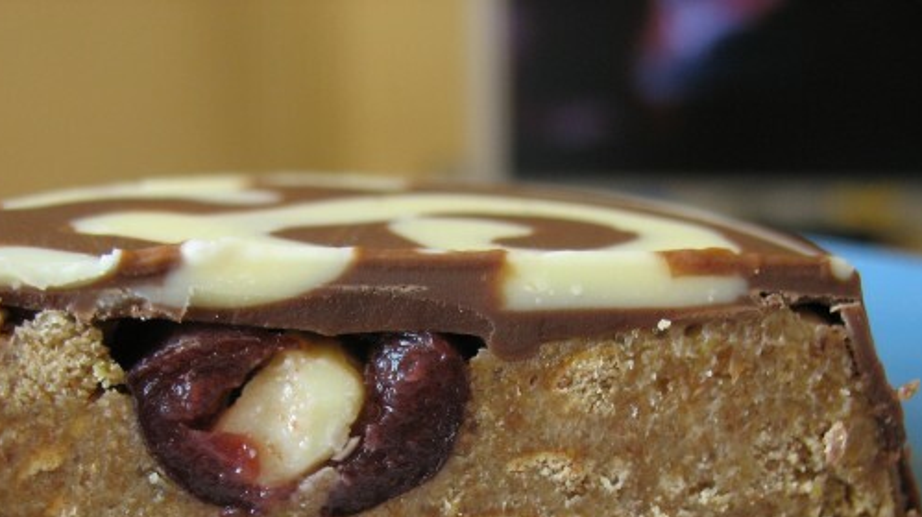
End to end, the dark cherry at (230,460) spans about 1.9 centimeters.
Measured from the camera, the chocolate marbled top at (366,257) is 11.7 centimeters away.
In the real scene, the chocolate marbled top at (366,257) and the dark cherry at (230,460) are separated by 1.5 centimeters, point to point.
